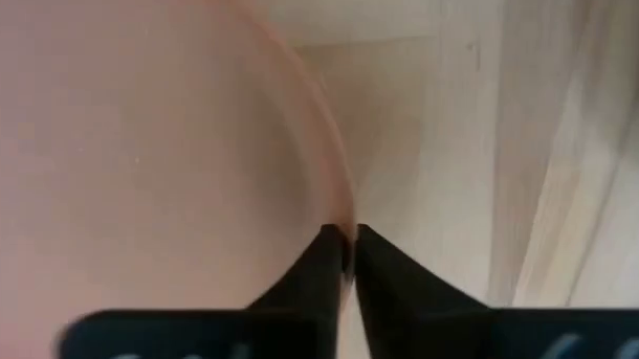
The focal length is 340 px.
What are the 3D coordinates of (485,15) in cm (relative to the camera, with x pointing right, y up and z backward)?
(4.7, 4.6, -9.5)

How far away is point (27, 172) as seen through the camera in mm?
113

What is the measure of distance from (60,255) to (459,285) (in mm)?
157

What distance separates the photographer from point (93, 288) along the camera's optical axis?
0.442 ft

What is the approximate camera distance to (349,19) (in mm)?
92

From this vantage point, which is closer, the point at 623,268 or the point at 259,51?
the point at 259,51

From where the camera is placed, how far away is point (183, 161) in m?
0.115

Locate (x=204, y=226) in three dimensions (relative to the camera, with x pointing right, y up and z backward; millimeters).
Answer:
(-42, -17, -125)

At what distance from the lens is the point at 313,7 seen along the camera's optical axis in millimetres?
90

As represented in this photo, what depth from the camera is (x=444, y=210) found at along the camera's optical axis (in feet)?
0.405

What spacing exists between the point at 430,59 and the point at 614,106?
0.223ft

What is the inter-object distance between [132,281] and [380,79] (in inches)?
4.73

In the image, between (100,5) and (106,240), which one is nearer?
(100,5)

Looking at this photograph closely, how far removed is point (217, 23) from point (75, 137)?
6.0cm

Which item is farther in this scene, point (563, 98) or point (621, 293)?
point (621, 293)

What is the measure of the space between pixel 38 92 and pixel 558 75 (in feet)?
0.526

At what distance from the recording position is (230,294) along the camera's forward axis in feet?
0.444

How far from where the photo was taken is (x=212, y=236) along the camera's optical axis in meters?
0.126

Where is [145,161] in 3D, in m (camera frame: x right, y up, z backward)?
(-0.059, 0.006, -0.114)

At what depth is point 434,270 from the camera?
0.135m
